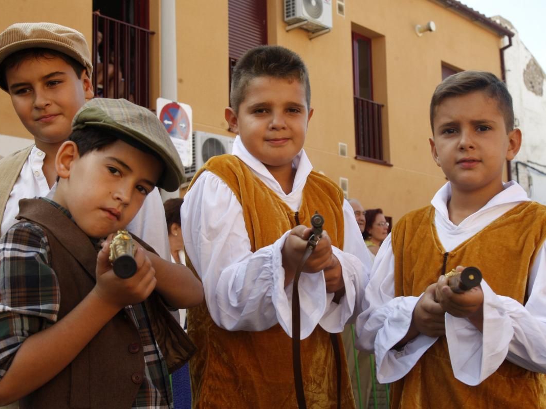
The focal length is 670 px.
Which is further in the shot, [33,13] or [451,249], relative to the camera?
[33,13]

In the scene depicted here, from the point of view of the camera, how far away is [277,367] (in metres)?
2.16

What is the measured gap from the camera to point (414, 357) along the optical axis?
2.17 meters

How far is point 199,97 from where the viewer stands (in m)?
7.96

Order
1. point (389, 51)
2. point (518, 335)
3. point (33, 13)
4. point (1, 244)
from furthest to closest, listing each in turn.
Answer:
point (389, 51) → point (33, 13) → point (518, 335) → point (1, 244)

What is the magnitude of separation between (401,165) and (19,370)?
1038 cm

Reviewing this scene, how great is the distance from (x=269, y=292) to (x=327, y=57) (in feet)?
27.3

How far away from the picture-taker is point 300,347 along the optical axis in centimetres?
217

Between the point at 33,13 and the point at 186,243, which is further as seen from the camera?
the point at 33,13

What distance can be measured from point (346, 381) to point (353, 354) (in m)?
2.60

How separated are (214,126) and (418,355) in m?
6.22

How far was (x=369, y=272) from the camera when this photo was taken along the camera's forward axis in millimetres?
2495

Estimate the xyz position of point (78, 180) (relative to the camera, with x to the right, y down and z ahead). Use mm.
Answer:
(-503, -63, 1744)

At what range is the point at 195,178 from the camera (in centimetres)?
242

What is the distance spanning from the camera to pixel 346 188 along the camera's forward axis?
10.2 metres

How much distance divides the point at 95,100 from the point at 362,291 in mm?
1130

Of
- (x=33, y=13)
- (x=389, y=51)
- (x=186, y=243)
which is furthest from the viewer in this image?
(x=389, y=51)

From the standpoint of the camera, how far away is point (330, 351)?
2298mm

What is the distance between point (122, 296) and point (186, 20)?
682cm

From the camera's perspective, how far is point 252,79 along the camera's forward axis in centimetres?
242

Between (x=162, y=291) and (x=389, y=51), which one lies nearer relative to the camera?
(x=162, y=291)

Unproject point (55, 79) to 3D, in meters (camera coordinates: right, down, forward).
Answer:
(-0.70, -0.40, 2.17)

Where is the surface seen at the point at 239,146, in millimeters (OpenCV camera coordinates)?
(-124, -211, 2471)
